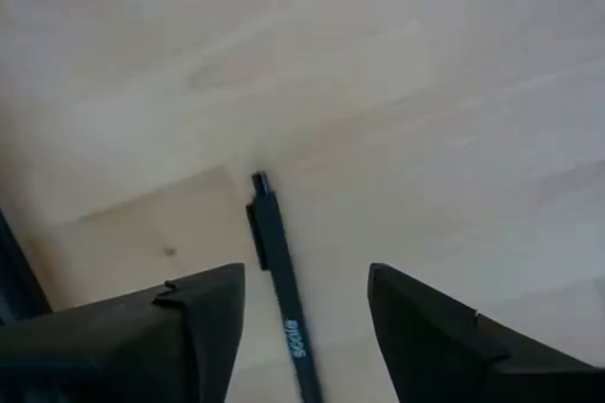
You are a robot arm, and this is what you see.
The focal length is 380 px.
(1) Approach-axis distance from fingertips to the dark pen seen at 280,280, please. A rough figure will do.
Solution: Roughly 5 cm
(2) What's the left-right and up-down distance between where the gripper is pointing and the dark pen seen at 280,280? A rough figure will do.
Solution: Left: 0 cm, down: 3 cm
